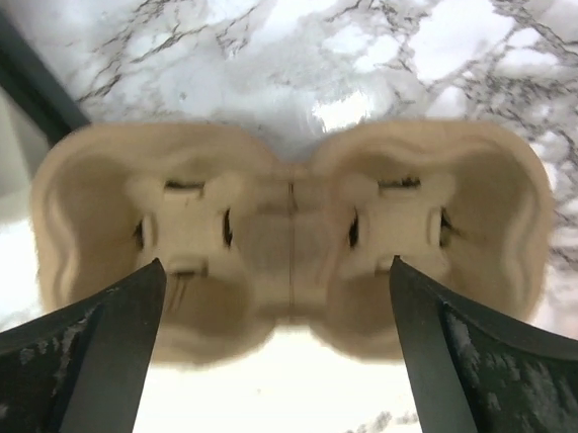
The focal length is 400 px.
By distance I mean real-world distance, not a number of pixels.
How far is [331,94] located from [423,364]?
163 mm

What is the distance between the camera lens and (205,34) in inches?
8.84

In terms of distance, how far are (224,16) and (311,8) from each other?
4.9cm

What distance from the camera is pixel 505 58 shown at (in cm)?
22.3

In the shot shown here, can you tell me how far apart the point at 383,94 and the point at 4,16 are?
0.183 meters

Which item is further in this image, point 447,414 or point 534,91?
point 534,91

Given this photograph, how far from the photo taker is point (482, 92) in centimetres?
22.7

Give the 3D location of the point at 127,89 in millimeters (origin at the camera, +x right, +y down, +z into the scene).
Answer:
(-94, -74, 231)

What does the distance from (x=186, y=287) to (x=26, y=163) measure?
0.349 ft

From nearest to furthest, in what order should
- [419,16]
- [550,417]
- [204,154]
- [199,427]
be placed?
1. [550,417]
2. [204,154]
3. [419,16]
4. [199,427]

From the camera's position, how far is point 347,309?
183mm

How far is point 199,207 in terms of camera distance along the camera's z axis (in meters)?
0.201

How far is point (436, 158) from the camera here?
160 mm

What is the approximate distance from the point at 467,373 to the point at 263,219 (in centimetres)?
10.0

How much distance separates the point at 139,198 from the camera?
0.195 meters

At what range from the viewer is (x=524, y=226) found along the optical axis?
163mm

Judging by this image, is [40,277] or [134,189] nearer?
[40,277]

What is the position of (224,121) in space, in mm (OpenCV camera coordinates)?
(-38, -55, 234)

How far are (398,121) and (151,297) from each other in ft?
0.368

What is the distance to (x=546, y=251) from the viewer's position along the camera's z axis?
6.43 inches

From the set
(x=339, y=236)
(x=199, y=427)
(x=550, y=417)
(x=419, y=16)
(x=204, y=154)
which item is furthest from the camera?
(x=199, y=427)

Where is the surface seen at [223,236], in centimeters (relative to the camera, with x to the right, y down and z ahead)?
(-3.4, 1.0, 20.3)

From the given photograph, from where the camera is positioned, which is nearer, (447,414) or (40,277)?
(447,414)
